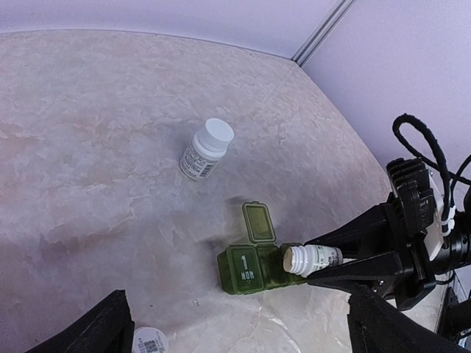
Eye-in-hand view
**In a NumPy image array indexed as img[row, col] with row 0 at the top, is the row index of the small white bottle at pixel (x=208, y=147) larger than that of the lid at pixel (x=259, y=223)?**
no

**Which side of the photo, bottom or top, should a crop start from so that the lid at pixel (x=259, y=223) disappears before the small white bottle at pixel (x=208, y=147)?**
bottom

